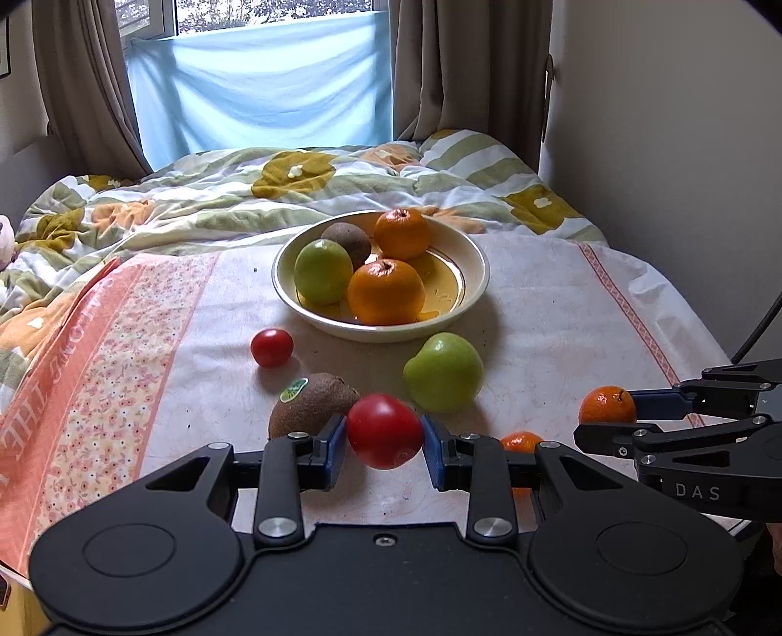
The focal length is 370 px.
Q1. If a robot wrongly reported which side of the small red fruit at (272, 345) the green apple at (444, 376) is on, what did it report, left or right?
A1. left

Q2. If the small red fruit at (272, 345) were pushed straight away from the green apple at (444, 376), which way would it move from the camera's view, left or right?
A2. left

